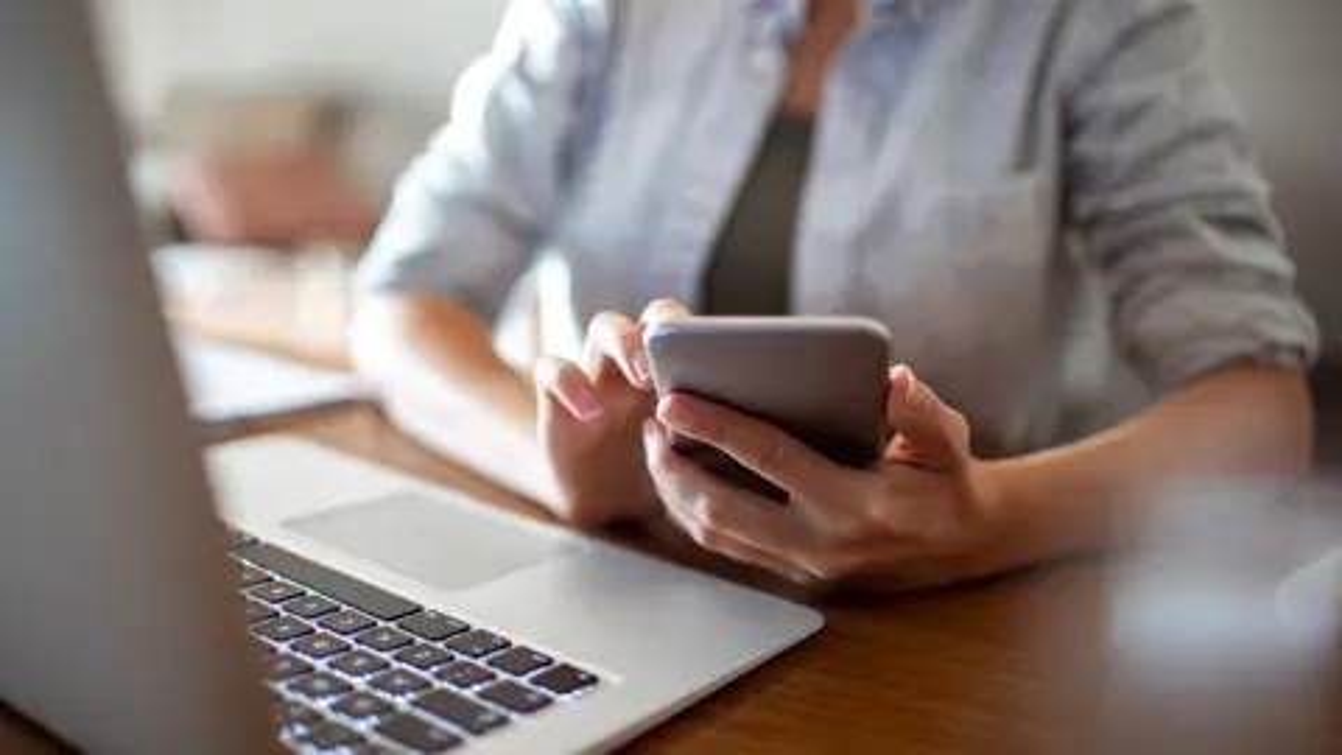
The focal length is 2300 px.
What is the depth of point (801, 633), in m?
0.763
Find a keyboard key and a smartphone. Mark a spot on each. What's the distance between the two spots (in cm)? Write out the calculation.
Keyboard key: pixel (331, 583), depth ≈ 78.1 cm
Smartphone: pixel (781, 381), depth ≈ 74.3 cm
Difference across the image ≈ 16.6 cm
Depth difference = 78.1 - 74.3 = 3.8 cm
Distance = √(difference across the image² + depth difference²) = √(16.6² + 3.8²) = 17.0 cm
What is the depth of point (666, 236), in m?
1.079
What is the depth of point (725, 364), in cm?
74.3
